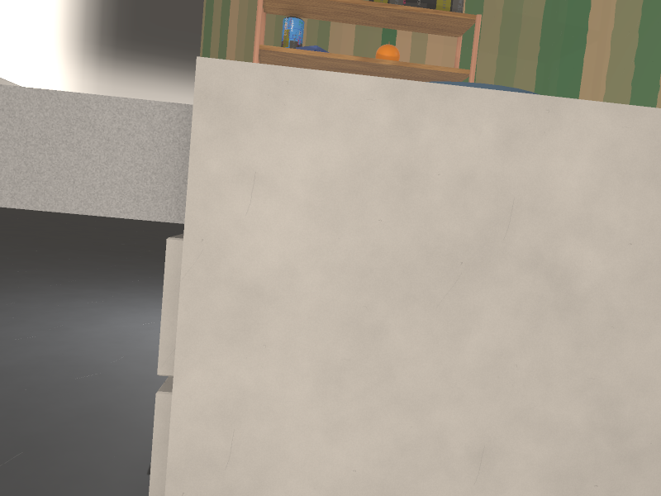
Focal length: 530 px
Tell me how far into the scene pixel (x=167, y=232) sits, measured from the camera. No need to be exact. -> 2619 millimeters
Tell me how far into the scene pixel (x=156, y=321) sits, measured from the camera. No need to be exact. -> 834 millimeters
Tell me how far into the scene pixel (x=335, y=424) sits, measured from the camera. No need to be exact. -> 309 millimeters
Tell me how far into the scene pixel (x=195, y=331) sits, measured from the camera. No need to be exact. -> 300 millimeters
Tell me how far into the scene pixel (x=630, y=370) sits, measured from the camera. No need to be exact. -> 317 millimeters
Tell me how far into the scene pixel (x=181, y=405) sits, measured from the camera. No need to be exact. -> 303 millimeters
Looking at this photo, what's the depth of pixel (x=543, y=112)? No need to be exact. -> 301 millimeters
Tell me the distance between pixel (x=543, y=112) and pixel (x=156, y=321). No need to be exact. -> 693 millimeters
